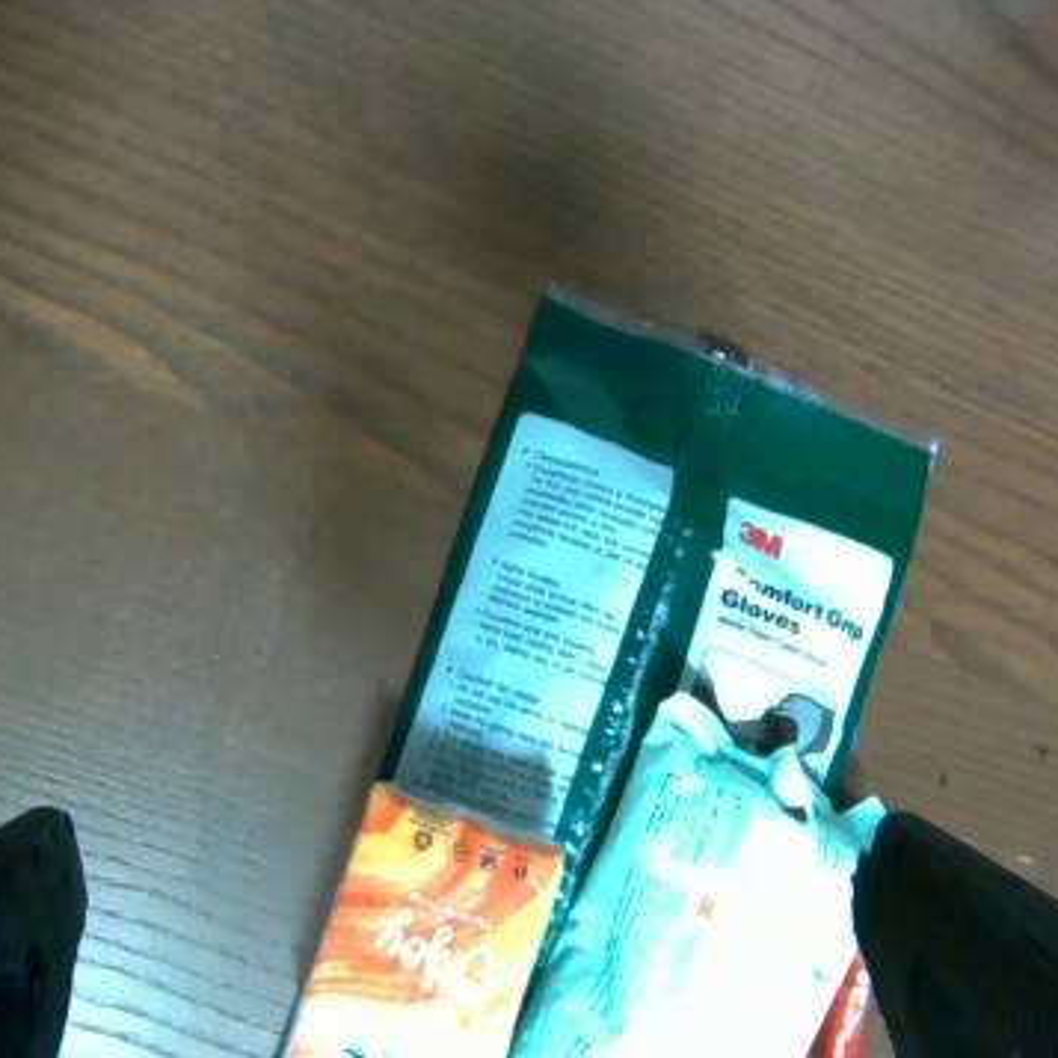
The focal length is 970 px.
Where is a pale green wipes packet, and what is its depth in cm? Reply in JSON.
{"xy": [709, 937], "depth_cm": 24.5}
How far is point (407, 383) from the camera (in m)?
0.290
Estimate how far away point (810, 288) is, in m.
0.319
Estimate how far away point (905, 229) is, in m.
0.329
